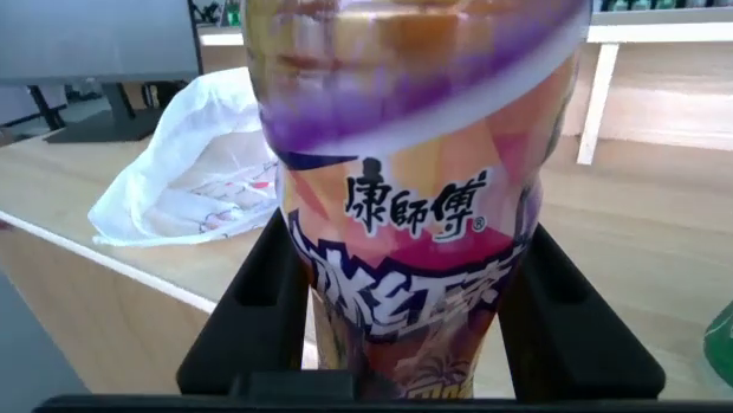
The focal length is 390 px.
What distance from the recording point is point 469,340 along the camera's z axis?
0.315 ft

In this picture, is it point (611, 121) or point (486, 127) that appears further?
point (611, 121)

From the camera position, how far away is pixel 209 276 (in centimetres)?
40.1

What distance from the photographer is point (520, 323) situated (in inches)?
3.54

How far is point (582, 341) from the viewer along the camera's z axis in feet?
0.24

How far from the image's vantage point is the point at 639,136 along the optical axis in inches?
21.94

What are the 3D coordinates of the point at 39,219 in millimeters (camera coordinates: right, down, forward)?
(-451, 18, 540)

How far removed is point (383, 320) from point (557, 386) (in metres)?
0.04

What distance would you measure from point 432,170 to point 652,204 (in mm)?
479

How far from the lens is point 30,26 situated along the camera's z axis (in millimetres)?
815

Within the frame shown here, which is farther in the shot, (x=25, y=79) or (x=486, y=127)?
(x=25, y=79)

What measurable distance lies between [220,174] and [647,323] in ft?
1.85

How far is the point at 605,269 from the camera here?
35.6cm

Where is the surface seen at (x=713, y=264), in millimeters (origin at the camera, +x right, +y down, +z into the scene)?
(309, 52, 347)

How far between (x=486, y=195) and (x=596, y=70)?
504 millimetres

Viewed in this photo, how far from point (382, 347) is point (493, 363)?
228 millimetres

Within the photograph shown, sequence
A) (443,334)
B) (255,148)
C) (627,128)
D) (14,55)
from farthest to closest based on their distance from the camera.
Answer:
(14,55), (255,148), (627,128), (443,334)

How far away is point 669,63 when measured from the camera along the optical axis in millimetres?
494

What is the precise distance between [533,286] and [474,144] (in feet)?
0.13

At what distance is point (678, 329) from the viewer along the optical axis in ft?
0.97

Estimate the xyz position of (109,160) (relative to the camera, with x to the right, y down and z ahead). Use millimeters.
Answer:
(-479, -86, 727)

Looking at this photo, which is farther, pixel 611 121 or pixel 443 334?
pixel 611 121

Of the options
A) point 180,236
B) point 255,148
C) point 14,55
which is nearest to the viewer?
point 180,236
